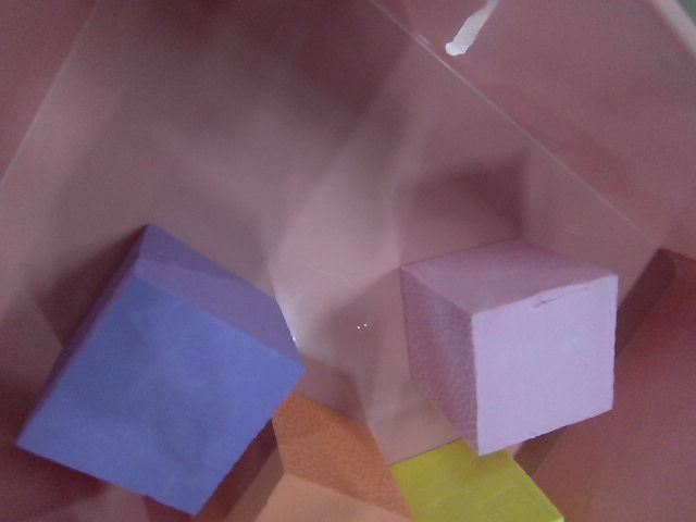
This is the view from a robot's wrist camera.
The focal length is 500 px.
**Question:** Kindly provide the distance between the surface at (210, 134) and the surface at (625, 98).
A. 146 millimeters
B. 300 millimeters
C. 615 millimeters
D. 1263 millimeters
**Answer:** A

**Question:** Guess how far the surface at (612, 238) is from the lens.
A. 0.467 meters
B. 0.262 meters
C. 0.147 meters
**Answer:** B

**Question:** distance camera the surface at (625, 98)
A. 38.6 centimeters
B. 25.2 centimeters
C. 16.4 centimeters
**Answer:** C

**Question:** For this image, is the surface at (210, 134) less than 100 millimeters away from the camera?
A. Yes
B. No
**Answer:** B

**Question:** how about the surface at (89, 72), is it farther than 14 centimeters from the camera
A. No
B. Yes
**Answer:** B

